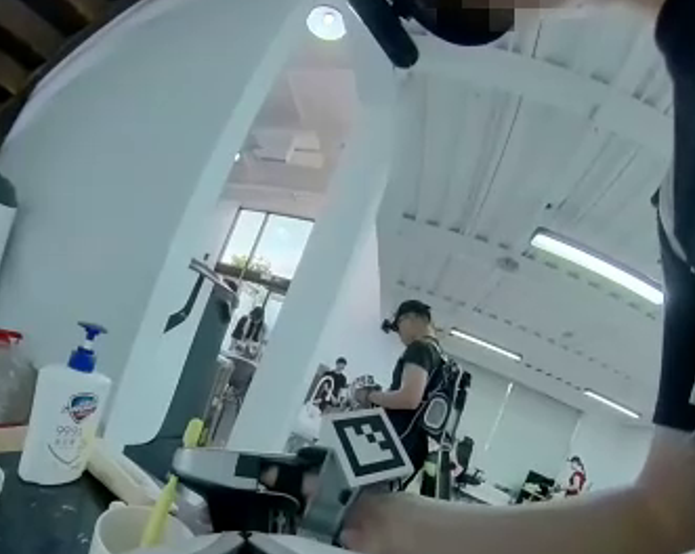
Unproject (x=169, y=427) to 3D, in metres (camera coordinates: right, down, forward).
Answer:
(-0.757, 0.637, 1.111)

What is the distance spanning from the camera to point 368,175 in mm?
1779

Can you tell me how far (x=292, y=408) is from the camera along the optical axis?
1435 mm

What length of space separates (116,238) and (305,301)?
96.2cm

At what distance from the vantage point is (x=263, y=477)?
0.198 m

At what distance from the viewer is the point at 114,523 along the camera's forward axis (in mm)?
141

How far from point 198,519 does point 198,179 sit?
0.790 metres

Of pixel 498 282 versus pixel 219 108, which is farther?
pixel 498 282

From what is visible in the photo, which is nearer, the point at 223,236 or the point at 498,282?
the point at 498,282

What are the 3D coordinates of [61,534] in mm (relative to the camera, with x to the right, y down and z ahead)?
(-254, 231, 145)

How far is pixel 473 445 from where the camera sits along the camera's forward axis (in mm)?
5395

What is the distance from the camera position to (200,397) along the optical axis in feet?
4.365

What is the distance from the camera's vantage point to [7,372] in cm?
51.9

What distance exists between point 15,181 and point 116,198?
908 mm

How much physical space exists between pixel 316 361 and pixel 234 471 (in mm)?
1391

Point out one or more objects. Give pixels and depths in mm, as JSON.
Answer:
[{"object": "cup", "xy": [120, 531], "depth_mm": 142}]

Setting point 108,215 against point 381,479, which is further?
point 108,215

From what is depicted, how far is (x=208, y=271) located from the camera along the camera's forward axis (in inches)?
49.92
